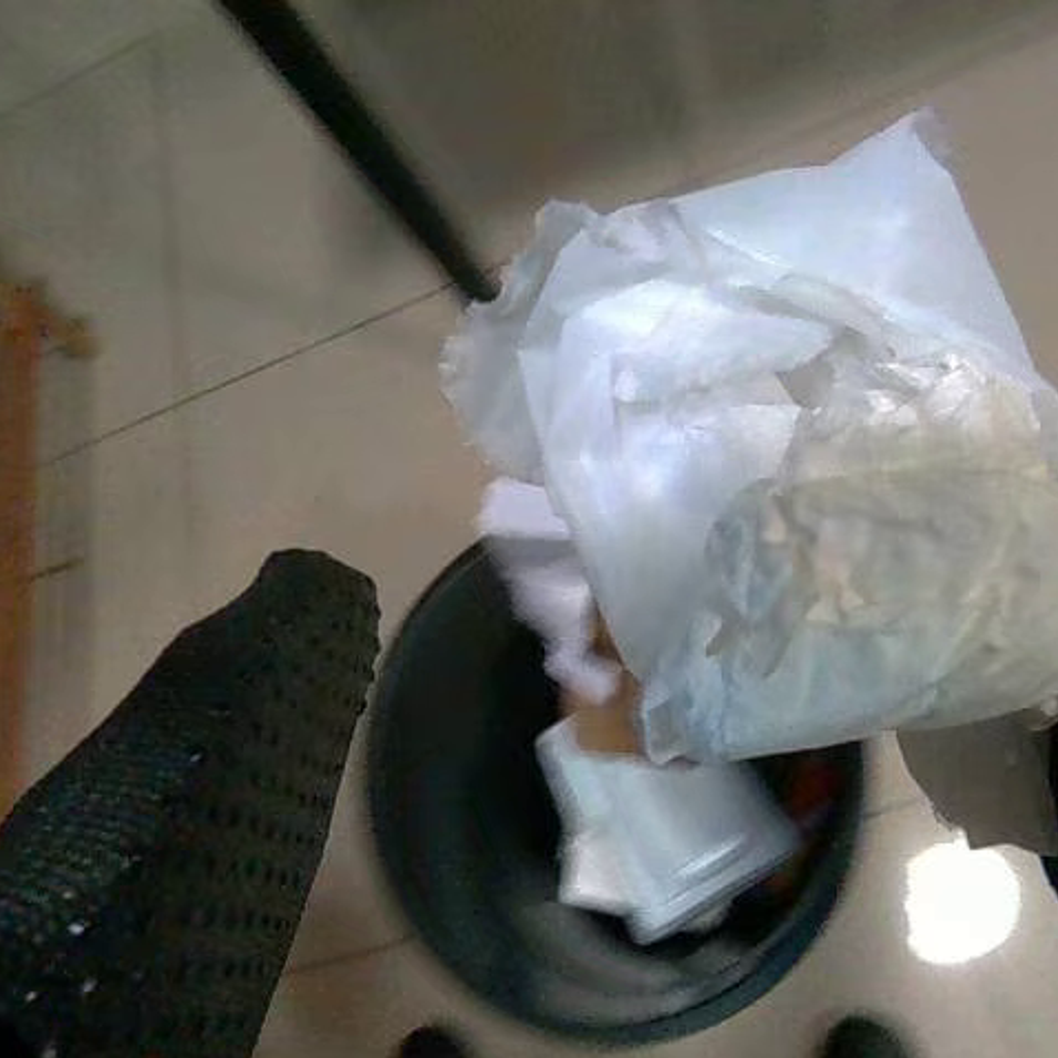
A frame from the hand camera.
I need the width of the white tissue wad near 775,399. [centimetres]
Approx. 4.6 centimetres.

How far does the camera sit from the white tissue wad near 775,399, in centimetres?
Approx. 7.7 centimetres.

